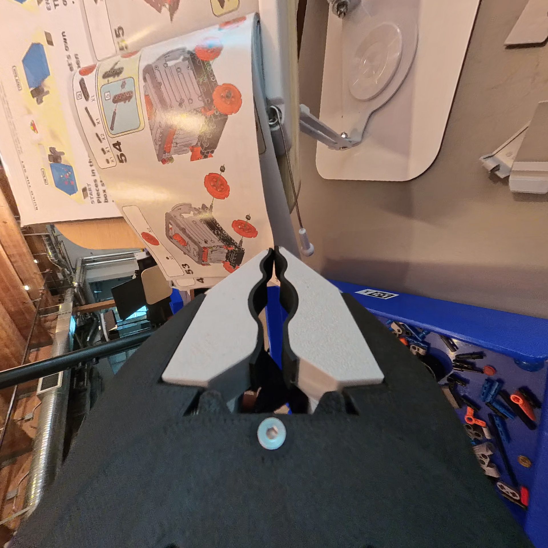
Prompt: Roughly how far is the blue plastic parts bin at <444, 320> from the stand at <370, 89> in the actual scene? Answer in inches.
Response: 10

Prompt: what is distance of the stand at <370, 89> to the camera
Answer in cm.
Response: 25

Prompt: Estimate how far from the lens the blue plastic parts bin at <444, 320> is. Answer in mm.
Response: 168

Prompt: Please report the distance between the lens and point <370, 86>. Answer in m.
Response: 0.25

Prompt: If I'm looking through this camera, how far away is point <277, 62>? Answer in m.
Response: 0.13

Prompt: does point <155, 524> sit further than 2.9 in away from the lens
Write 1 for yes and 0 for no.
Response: 0

